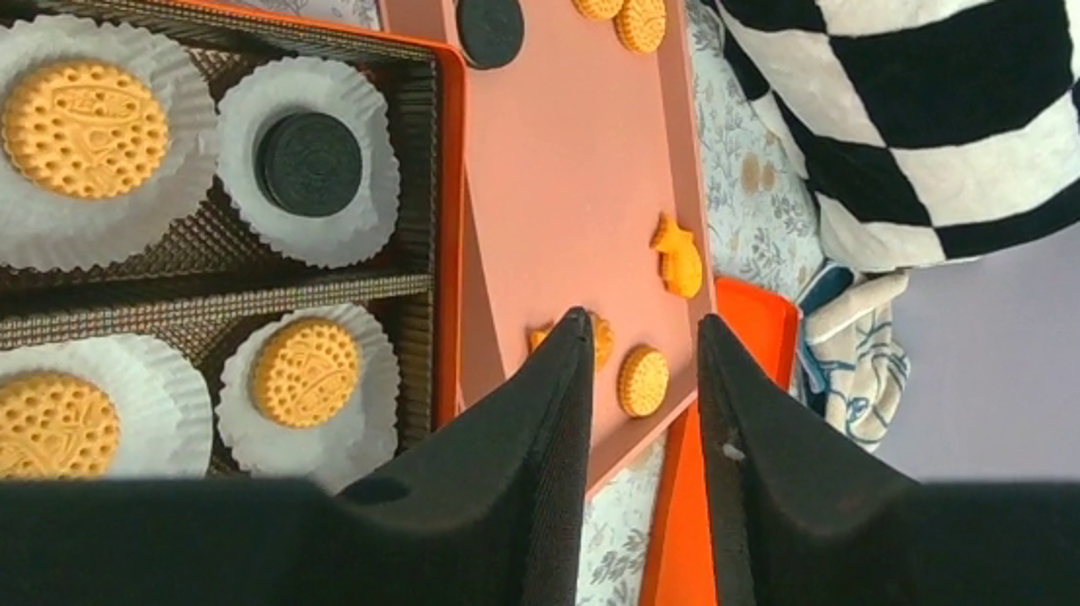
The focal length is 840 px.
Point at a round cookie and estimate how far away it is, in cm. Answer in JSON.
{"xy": [84, 119], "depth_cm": 28.1}
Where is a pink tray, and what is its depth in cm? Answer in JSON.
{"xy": [583, 162], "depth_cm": 52.3}
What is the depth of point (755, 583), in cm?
7.5
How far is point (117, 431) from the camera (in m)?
0.298
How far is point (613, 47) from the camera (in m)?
0.541
